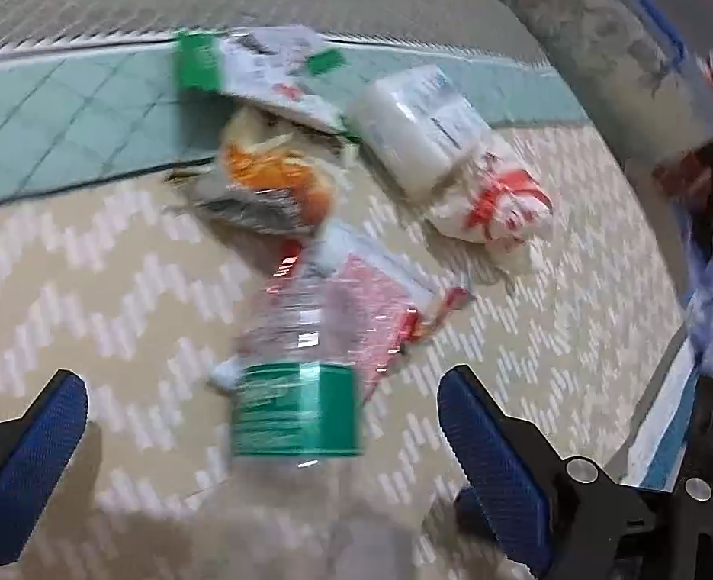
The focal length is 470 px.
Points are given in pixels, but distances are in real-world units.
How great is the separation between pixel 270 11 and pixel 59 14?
0.142 meters

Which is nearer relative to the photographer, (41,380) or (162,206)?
(41,380)

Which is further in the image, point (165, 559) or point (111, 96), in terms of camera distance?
point (111, 96)

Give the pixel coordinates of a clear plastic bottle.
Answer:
[301,411]

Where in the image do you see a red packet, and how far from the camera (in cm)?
(377, 304), 18.4 cm

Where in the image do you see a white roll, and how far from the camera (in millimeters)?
(415, 129), 231 millimeters

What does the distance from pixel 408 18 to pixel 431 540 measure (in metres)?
0.403

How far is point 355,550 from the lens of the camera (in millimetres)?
174

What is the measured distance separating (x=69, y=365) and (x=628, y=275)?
18.93 inches

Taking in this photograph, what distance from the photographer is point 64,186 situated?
0.507ft

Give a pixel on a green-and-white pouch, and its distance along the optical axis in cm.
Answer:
(263, 72), 20.4 cm

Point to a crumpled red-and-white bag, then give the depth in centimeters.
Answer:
[496,209], 22.3 centimeters

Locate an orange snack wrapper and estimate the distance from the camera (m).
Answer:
(271, 182), 0.185 m

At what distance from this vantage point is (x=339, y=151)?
0.796 ft

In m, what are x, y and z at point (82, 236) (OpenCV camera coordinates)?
(-0.102, -0.019, 0.153)

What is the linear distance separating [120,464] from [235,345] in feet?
0.208

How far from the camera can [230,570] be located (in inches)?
5.66

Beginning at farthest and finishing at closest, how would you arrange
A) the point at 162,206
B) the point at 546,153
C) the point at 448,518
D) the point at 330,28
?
the point at 546,153, the point at 330,28, the point at 448,518, the point at 162,206

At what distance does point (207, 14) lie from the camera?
0.237 meters

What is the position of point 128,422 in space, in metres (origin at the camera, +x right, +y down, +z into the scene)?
(-0.076, 0.047, 0.142)

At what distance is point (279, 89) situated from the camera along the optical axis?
204 mm

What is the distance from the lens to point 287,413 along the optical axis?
14.1 cm

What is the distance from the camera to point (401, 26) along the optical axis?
359 mm
